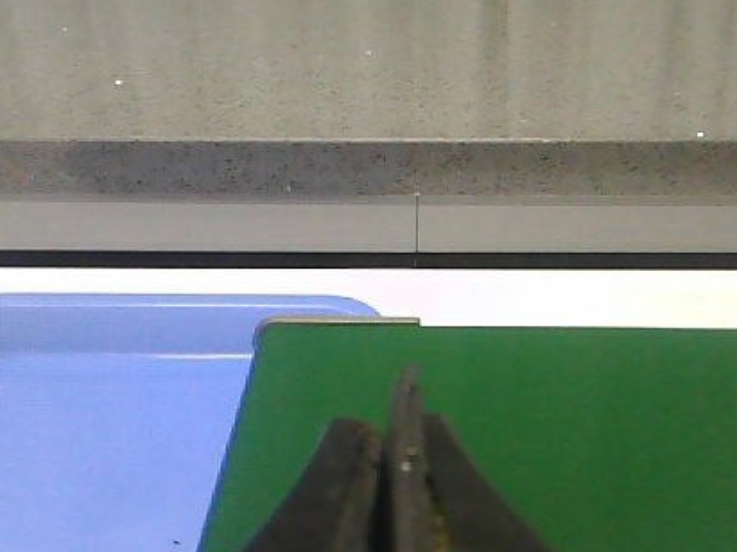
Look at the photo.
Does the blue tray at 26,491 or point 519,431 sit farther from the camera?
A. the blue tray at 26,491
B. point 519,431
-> A
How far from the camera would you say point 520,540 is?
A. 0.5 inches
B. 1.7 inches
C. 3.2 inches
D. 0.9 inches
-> C
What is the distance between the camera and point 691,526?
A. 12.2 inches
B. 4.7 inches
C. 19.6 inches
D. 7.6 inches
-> A
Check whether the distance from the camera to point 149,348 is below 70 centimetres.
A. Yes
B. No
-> A
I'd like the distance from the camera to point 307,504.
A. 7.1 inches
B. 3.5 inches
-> B
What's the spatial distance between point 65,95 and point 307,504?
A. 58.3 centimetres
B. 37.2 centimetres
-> A
